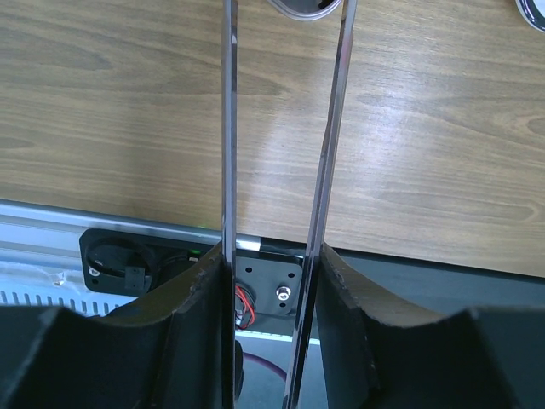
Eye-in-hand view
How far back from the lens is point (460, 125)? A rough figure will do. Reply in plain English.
By my estimate, point (460, 125) is 0.25 metres from the camera.

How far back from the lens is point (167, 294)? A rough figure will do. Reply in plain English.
By my estimate, point (167, 294) is 0.09 metres from the camera.

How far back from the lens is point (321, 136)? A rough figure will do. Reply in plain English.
By my estimate, point (321, 136) is 0.26 metres from the camera.

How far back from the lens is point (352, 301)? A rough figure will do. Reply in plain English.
By my estimate, point (352, 301) is 0.08 metres from the camera.

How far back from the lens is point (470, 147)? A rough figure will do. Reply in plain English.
By my estimate, point (470, 147) is 0.26 metres from the camera.

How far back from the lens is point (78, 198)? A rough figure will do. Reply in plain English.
By my estimate, point (78, 198) is 0.28 metres from the camera.

